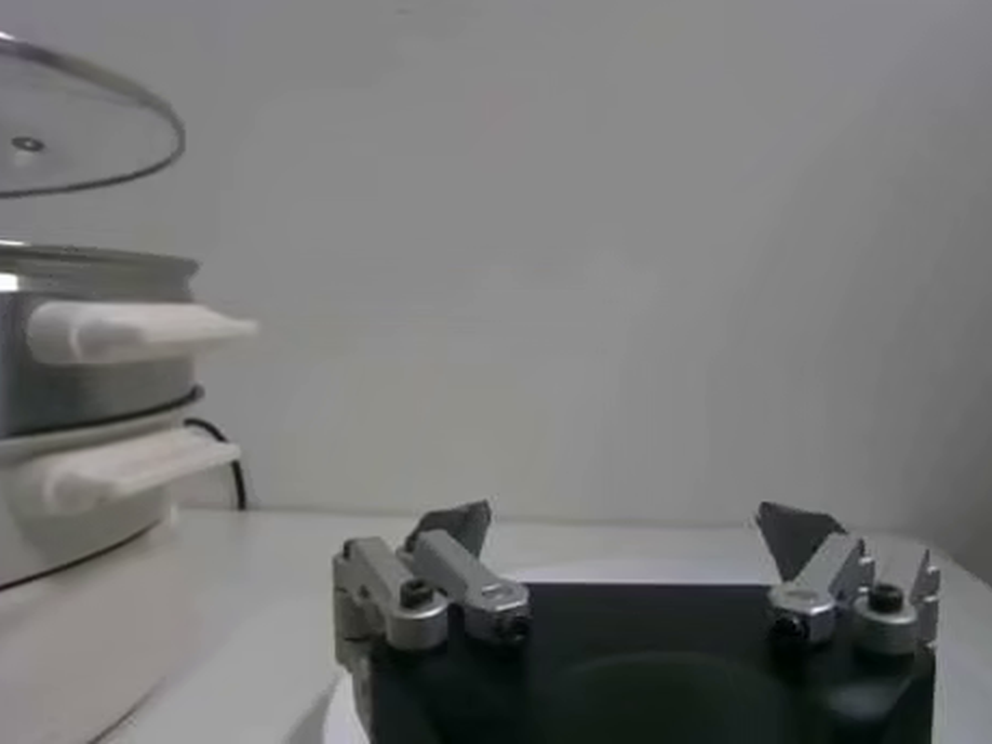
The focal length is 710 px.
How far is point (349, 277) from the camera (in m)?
0.645
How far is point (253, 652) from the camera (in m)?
0.408
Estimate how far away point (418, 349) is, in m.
0.649
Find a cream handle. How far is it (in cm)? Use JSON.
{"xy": [83, 334], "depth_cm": 26.7}
